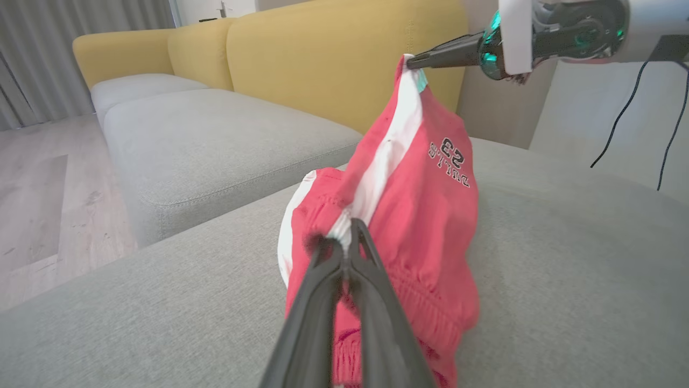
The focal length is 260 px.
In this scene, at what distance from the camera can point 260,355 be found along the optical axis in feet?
0.574

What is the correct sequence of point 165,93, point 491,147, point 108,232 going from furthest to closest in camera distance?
point 165,93 → point 108,232 → point 491,147

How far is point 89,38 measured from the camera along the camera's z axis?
1815 mm

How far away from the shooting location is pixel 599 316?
0.677ft

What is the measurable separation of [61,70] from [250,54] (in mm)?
2487

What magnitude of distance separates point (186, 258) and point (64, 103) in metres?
3.368

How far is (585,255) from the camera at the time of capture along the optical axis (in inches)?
10.33

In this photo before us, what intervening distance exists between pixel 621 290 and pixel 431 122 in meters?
0.240

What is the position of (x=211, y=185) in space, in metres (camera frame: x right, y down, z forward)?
(-0.246, -0.039, 0.481)

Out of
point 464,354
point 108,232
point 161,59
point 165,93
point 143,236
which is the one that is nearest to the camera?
point 464,354

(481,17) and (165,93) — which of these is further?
(165,93)

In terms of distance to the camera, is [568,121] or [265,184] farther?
[568,121]

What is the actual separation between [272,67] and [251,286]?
1.048 m

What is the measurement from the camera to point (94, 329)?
0.643 feet

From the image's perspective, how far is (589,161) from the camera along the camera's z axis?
838mm

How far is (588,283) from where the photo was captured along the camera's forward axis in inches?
9.18

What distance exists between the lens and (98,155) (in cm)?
152.3

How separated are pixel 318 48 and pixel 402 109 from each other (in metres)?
0.709

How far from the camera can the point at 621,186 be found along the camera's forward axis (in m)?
0.399

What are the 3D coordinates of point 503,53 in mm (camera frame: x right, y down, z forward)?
(137, -132, 222)

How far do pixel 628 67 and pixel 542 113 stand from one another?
24.4 cm

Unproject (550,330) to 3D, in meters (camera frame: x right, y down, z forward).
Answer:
(0.156, 0.094, 0.194)

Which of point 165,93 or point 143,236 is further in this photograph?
point 165,93
